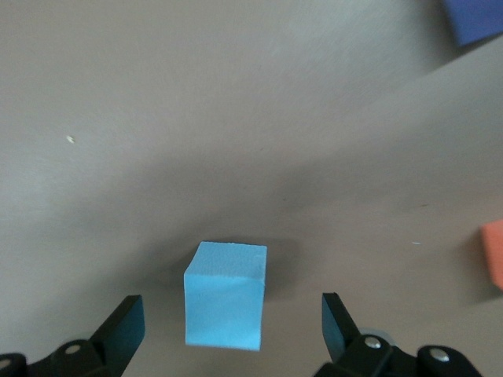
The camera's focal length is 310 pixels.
[request] If this photo were flipped top-to-bottom, which side of the blue block at (x=225, y=295) would the purple block at (x=475, y=17) be on: right or left?
[reply] right
[request] In a 1x2 grid whose cells are indexed by decreasing x, which cell contains the purple block at (x=475, y=17), column 0 or column 1?
[reply] column 0
